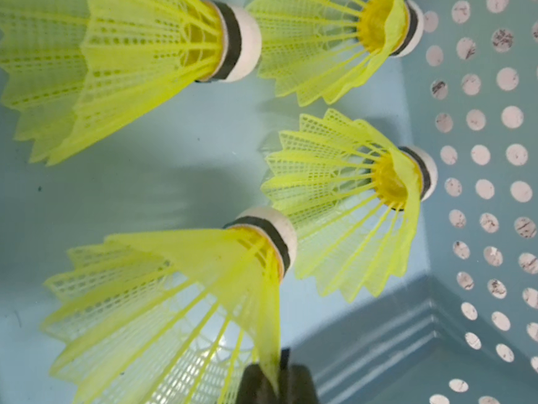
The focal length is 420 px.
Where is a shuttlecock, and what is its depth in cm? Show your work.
Location: (350, 183)
Edge pixels: (313, 277), (368, 123)
Apparent size = √((368 - 313)² + (277 - 123)²) = 164 px
Physical size ≈ 6.6 cm
Depth = focal length × physical size / apparent size = 420 × 6.6 / 164 = 16.9 cm
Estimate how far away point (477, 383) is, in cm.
20.1
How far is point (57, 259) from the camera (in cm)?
13.3
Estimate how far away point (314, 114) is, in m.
0.184
